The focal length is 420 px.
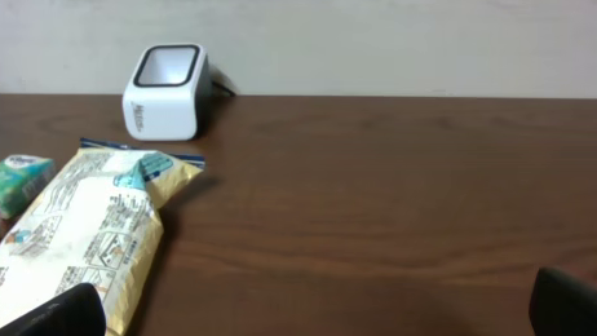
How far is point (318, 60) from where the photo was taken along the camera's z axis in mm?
588

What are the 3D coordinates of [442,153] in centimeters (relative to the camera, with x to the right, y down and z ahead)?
(16.1, -1.7, 46.5)

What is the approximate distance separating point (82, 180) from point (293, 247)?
0.186m

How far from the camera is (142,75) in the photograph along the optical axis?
51.3 cm

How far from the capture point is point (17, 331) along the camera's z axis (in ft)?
0.237

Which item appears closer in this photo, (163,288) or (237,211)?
(163,288)

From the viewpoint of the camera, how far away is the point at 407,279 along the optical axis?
1.030ft

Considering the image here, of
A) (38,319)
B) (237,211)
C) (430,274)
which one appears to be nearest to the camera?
(38,319)

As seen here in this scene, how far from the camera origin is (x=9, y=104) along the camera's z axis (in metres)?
0.653

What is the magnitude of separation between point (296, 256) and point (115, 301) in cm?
13.6

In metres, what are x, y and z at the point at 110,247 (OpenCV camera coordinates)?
(-0.133, 0.056, 0.300)

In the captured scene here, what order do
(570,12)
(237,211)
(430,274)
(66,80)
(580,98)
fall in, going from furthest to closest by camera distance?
(66,80), (580,98), (570,12), (237,211), (430,274)

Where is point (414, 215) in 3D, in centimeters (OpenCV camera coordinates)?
(10.4, 4.2, 37.6)

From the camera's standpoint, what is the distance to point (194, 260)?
13.55 inches

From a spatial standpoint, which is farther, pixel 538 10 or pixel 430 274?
pixel 538 10

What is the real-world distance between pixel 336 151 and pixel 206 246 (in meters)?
0.190

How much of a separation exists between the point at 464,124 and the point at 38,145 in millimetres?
536

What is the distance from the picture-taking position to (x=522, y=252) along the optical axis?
1.083 ft

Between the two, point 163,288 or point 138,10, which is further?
point 138,10

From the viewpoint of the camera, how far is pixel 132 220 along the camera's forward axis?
323mm

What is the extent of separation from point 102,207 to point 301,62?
35.7 centimetres

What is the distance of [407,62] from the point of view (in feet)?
1.880

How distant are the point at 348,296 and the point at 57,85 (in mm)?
599
